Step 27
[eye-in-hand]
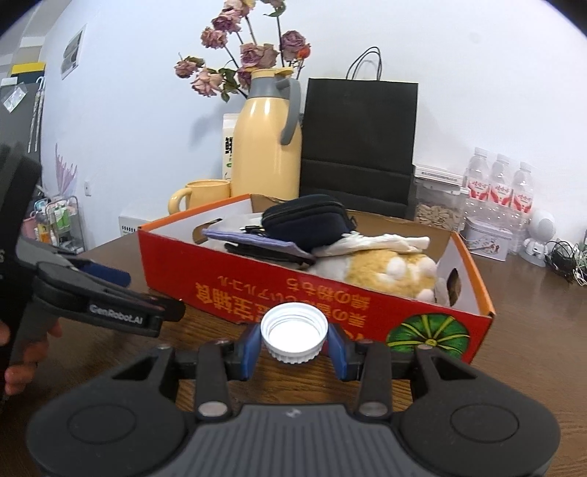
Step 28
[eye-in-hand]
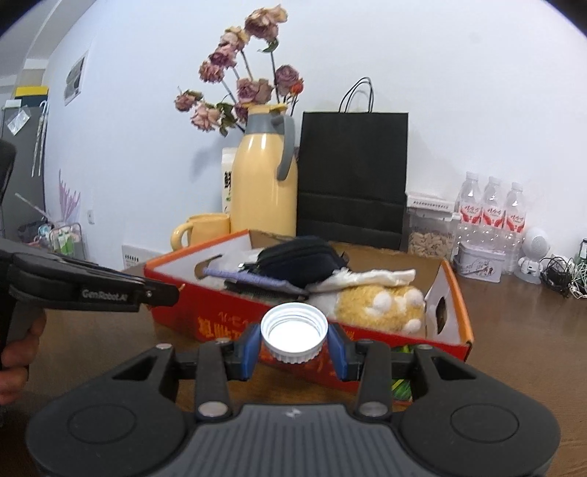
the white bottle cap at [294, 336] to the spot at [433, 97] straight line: 27.0 in
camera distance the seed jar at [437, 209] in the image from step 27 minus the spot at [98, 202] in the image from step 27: -27.7 in
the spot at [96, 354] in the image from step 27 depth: 7.0 in
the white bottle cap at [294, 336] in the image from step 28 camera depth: 5.6 in
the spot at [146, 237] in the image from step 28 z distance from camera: 42.3 in
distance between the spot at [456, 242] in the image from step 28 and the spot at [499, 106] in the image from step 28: 15.2 in
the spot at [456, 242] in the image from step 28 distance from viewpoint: 21.6 in
